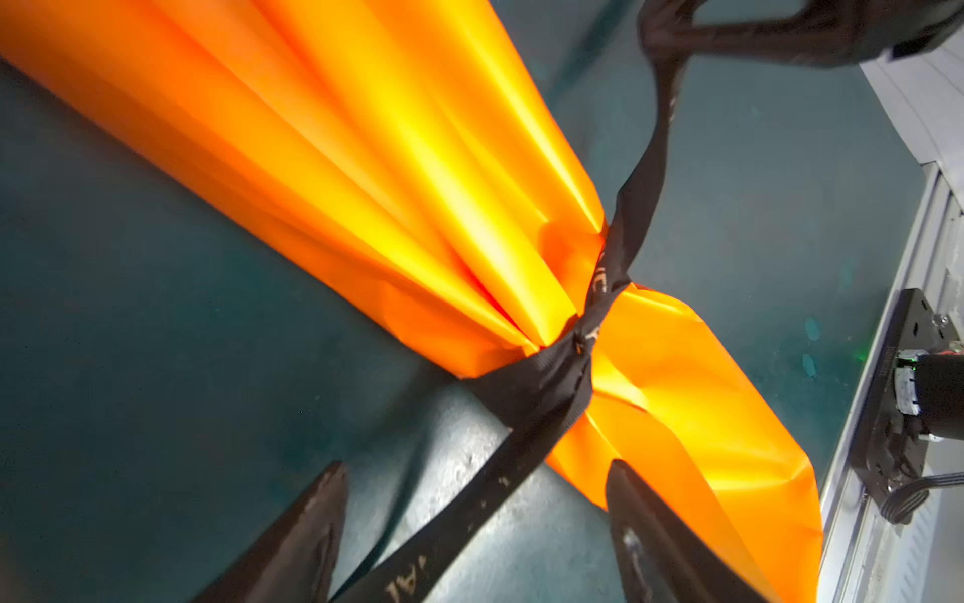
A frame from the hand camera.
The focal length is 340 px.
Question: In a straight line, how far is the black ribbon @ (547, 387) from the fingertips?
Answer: About 3.8 cm.

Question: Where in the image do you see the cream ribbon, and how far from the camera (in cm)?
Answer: No cream ribbon in this image.

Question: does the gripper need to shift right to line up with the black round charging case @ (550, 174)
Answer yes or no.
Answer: No black round charging case in this image.

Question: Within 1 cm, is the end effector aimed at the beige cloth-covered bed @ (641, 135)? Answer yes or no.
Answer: No beige cloth-covered bed in view.

